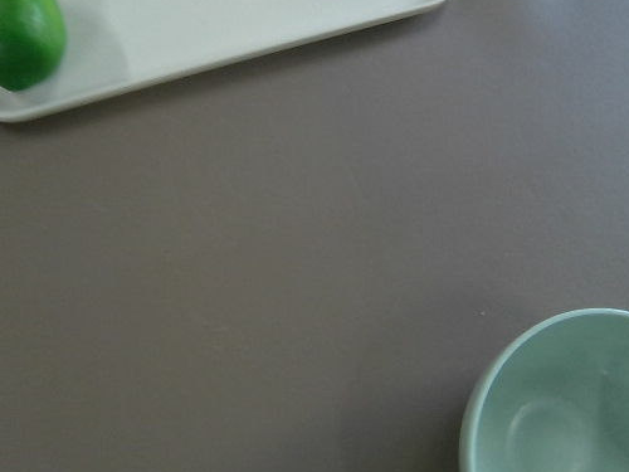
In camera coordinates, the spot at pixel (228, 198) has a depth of 31.9 cm.
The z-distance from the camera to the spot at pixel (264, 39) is 34.2 cm.
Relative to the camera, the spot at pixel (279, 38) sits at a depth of 34.3 cm.
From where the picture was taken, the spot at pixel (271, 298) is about 30.8 cm away.
